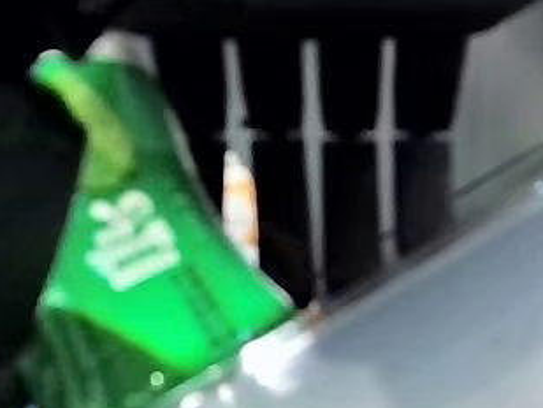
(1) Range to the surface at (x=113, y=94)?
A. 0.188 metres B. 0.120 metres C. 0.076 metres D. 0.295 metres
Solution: B
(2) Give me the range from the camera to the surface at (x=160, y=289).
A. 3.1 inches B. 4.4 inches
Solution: B
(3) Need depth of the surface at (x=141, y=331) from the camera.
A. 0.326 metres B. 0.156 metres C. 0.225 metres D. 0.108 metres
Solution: D
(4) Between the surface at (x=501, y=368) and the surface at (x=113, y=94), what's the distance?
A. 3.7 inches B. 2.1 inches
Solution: A
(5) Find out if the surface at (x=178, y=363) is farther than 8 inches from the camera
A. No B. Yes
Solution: A
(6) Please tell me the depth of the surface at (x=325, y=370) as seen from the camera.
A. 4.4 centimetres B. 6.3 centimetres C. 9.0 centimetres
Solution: C
